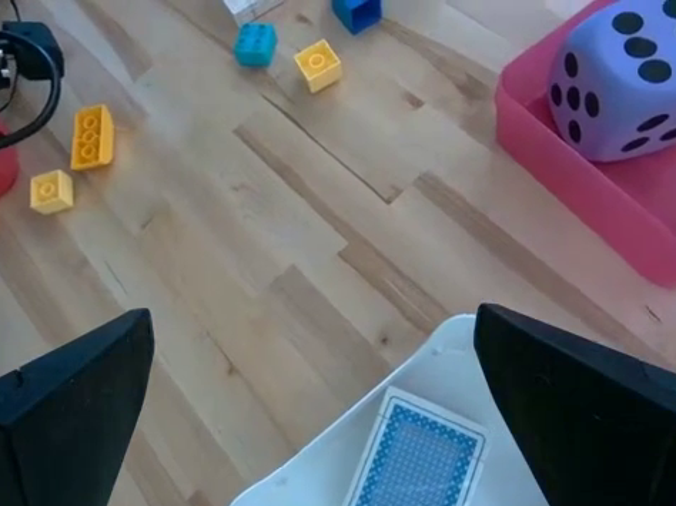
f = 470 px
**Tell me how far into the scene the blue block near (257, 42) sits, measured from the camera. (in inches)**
16.8 in

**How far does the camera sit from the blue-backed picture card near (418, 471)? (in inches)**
10.8 in

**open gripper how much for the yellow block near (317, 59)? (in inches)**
1.3 in

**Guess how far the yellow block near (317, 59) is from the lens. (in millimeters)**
404 mm

